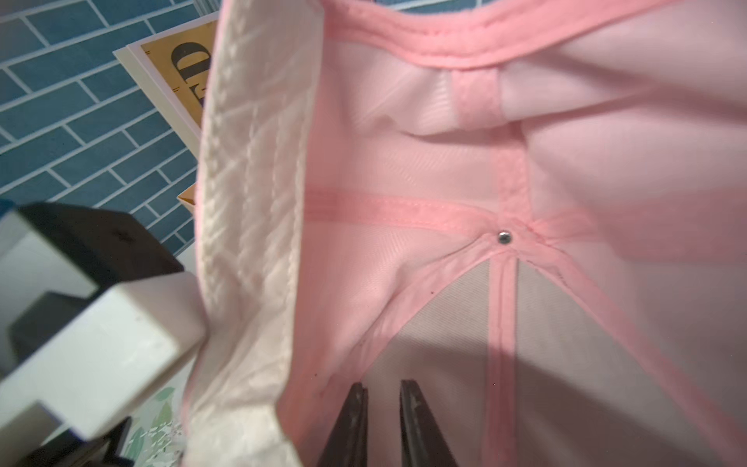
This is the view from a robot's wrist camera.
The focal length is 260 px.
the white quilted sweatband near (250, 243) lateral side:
left
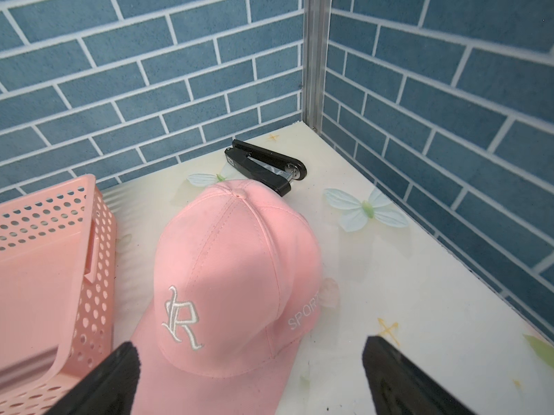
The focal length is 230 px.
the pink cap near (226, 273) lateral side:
left
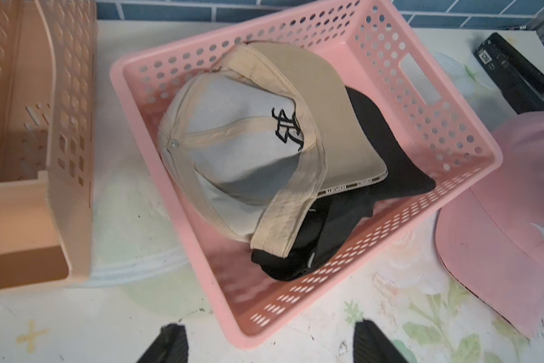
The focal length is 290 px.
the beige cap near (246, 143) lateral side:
left
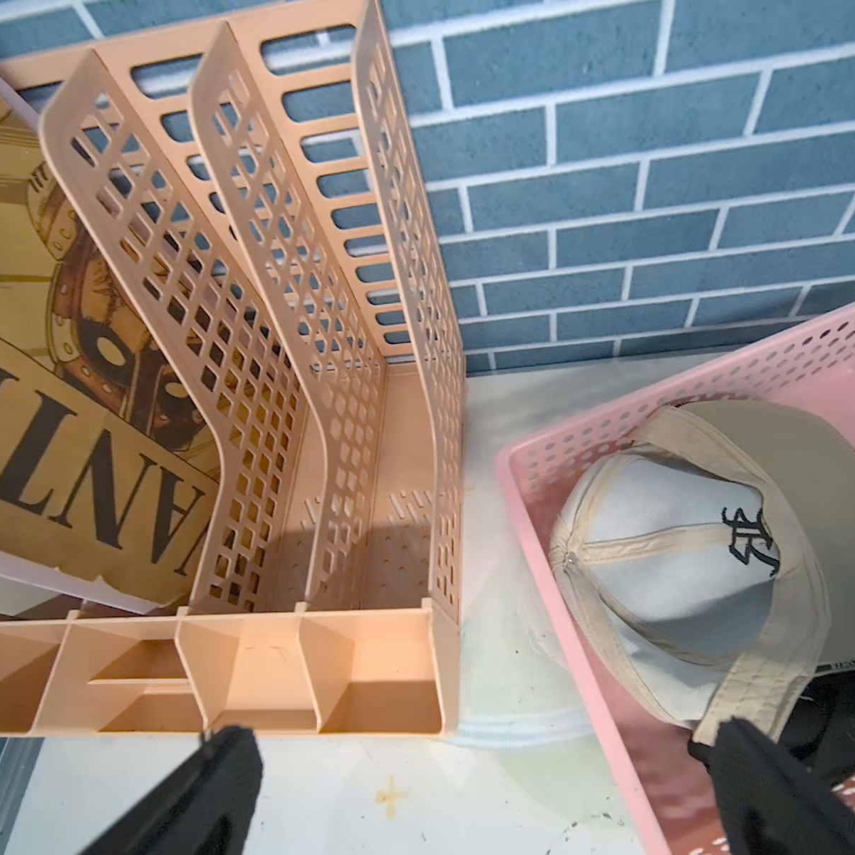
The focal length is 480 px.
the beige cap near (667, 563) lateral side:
right
